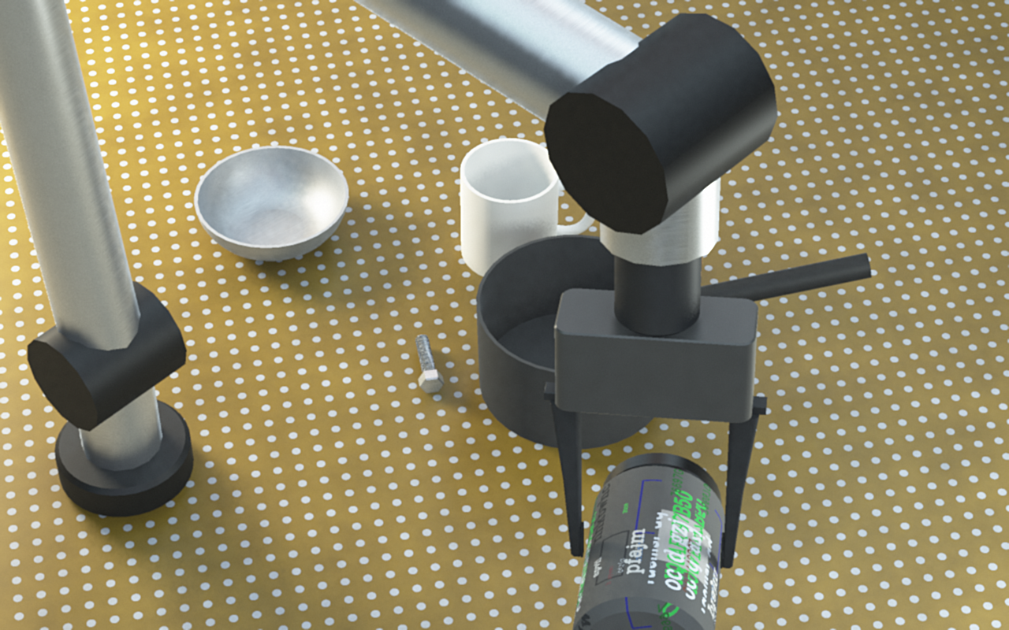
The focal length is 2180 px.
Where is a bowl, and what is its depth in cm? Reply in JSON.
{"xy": [271, 201], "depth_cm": 207.1}
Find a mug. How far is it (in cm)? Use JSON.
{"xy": [504, 219], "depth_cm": 194.8}
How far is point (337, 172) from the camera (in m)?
2.040
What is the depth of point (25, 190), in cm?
160.4
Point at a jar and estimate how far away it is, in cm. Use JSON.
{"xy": [653, 548], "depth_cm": 130.0}
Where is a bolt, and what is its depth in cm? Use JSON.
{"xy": [430, 372], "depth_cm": 189.3}
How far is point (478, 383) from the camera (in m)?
1.911
